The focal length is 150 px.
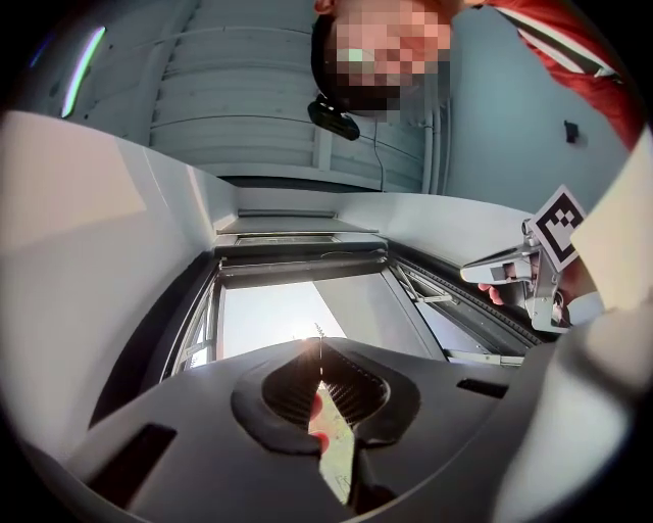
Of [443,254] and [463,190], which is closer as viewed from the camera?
[443,254]

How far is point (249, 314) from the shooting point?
1.393 ft

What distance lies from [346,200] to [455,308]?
37.37 inches

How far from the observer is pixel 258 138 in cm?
110.4

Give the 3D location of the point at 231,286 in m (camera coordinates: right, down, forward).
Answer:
(-0.311, 0.082, 0.464)

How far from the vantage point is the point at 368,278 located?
681 mm

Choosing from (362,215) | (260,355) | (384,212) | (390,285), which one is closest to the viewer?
(260,355)

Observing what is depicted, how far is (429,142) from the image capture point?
4.311 ft

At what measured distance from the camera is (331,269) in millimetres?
584

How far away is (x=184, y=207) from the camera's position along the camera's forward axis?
0.867 ft

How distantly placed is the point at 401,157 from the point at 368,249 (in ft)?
5.855

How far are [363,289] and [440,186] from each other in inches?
74.93

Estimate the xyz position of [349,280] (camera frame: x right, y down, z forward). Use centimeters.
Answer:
(10.2, 7.9, 64.5)

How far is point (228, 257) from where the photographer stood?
0.453 metres

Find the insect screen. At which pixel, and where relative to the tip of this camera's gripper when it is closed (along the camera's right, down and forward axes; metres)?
(301, 259), offset (-0.090, -0.059, 0.419)

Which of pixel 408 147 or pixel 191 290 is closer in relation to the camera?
pixel 191 290

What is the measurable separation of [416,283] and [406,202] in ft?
1.133

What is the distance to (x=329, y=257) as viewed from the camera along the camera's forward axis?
566 mm
